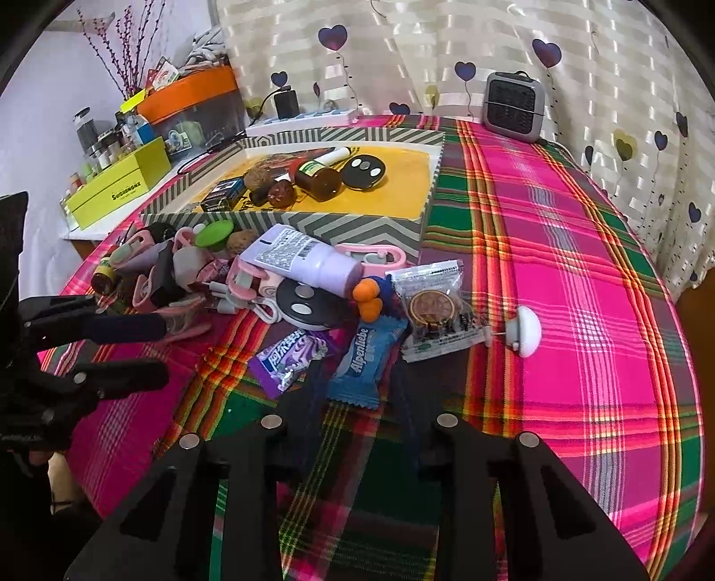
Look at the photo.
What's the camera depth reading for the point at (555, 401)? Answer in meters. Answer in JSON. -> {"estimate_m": 0.104}
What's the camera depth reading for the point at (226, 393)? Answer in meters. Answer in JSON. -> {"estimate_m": 0.128}
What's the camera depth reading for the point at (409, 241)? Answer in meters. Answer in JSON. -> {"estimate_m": 0.161}
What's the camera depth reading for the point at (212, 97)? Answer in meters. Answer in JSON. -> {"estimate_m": 0.453}
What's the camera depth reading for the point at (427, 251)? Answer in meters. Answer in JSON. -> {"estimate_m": 0.185}
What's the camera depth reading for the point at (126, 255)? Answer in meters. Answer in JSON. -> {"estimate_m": 0.184}
